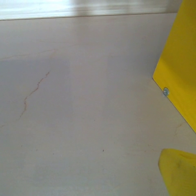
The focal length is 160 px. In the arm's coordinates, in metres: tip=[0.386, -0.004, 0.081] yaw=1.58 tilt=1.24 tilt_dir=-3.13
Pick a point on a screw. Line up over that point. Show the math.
Screw: pixel (165, 92)
Spot straight below the gripper: (80, 191)
Gap right in the image: about 0.115 m
Gap up in the image: about 0.112 m
Image right, in the arm's axes = (cos(yaw), sin(yaw)) = (cos(1.58), sin(1.58)) = (-0.009, 1.000)
Image up, in the arm's axes = (-sin(yaw), cos(yaw)) = (-1.000, -0.009)
Move = gap right * image right + gap up * image up = 0.115 * (-0.009, 1.000) + 0.112 * (-1.000, -0.009) = (-0.113, 0.114) m
Target = tip + move = (0.386, -0.004) + (-0.113, 0.114) = (0.273, 0.110) m
Length of the move = sqrt((-0.113)^2 + 0.114^2) = 0.161 m
Lined up before the move (within 0.02 m)? 0.161 >= 0.02, so no
